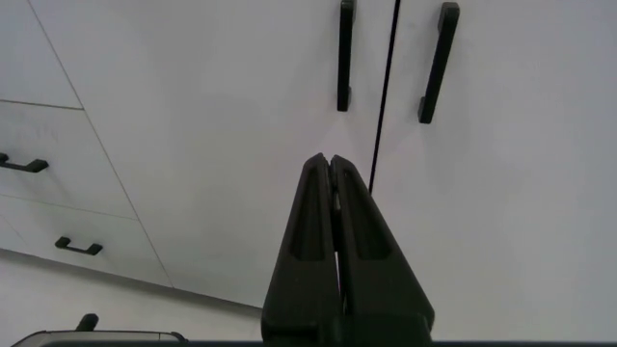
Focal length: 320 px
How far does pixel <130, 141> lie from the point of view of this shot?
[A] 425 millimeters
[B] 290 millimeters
A
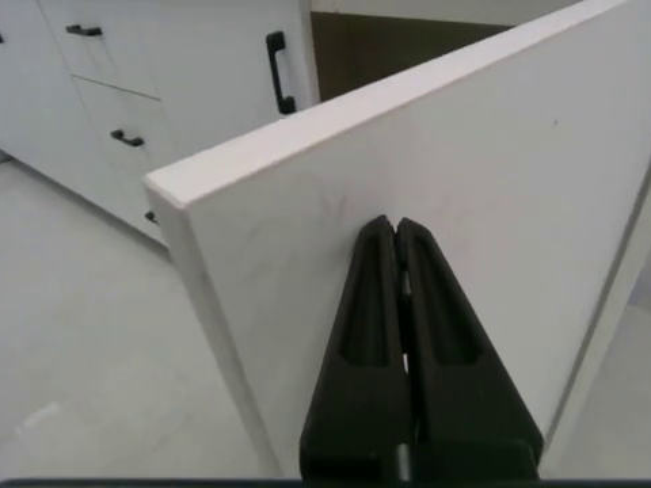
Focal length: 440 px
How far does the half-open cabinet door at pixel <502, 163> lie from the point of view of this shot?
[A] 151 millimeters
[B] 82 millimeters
A
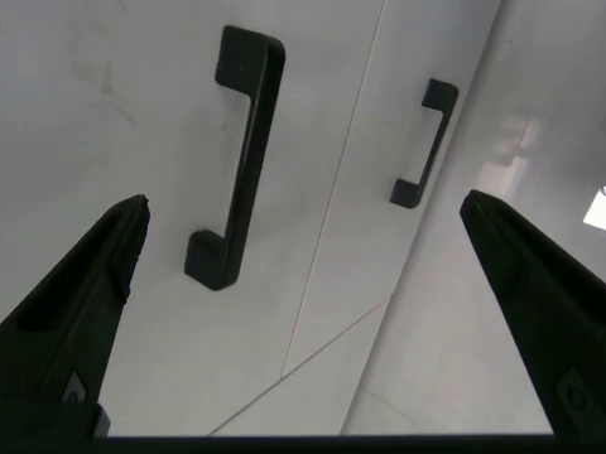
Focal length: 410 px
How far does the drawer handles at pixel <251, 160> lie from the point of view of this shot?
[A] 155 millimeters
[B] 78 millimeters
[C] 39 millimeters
A
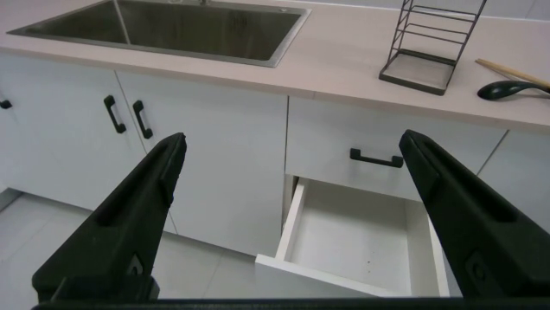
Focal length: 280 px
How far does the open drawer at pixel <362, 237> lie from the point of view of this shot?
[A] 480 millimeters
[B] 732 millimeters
B
